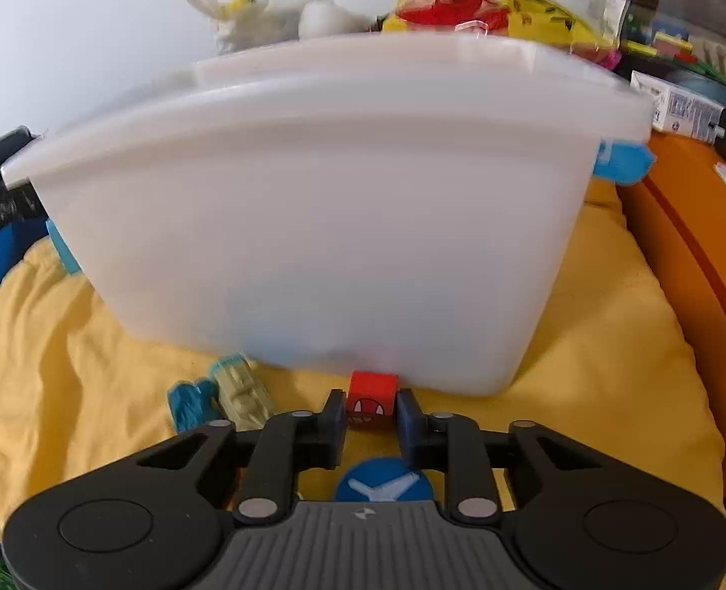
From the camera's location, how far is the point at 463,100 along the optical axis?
6.8cm

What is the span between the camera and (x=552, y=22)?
262 millimetres

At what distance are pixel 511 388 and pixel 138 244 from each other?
0.180m

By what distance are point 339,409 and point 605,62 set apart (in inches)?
15.39

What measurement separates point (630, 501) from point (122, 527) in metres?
0.087

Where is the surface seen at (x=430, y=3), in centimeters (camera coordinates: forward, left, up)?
(29.5, -6.7, 30.2)

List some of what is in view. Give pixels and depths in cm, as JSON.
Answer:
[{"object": "yellow bedsheet", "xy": [601, 376], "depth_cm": 15.2}, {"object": "white bin", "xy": [315, 215], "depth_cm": 11.0}]

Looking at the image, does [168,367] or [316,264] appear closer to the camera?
[316,264]

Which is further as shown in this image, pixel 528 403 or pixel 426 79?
pixel 528 403

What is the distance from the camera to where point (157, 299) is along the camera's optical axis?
0.169m

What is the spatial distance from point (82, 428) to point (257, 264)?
0.509ft

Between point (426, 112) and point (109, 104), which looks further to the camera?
point (109, 104)

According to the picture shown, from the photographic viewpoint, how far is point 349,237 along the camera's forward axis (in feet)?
0.375

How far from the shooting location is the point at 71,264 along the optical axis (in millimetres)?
272

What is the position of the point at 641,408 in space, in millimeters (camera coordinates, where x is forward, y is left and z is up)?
(134, -131, -52)

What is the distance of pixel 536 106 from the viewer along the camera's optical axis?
0.065m

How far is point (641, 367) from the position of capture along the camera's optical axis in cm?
15.1

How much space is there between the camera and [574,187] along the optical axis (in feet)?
0.285
